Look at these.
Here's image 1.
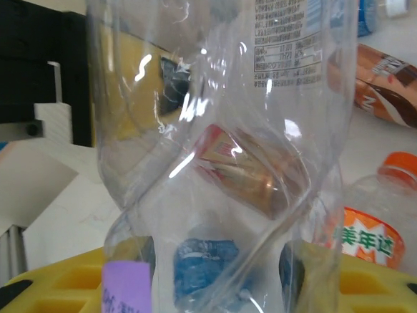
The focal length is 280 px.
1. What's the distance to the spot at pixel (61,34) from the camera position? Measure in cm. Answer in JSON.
{"value_cm": 13.5}
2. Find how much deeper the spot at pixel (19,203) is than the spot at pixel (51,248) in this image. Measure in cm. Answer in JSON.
{"value_cm": 13.4}
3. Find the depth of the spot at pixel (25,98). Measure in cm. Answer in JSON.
{"value_cm": 13.0}
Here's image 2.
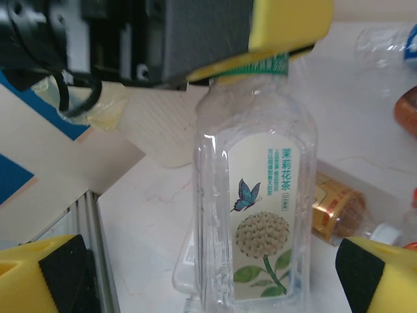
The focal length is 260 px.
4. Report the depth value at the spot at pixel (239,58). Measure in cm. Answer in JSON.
{"value_cm": 9.2}
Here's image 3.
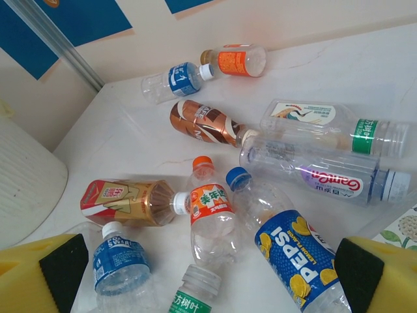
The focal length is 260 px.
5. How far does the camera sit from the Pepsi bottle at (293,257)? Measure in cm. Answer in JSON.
{"value_cm": 22.5}
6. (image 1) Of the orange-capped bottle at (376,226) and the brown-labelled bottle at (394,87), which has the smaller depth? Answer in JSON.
{"value": "orange-capped bottle"}
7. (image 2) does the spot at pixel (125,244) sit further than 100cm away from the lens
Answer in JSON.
{"value": false}
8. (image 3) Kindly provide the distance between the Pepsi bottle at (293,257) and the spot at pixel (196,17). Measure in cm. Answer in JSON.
{"value_cm": 51.0}
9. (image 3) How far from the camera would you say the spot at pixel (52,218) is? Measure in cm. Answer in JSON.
{"value_cm": 50.9}
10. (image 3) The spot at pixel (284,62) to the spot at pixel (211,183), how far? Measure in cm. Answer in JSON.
{"value_cm": 30.8}
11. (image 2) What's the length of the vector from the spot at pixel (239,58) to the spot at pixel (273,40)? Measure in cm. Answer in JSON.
{"value_cm": 1.3}
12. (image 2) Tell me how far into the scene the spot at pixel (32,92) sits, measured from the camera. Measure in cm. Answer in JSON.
{"value_cm": 53.9}
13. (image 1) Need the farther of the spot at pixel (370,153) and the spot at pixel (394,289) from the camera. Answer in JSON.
{"value": "spot at pixel (370,153)"}
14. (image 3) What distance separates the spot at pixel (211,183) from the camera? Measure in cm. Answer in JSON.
{"value_cm": 32.6}
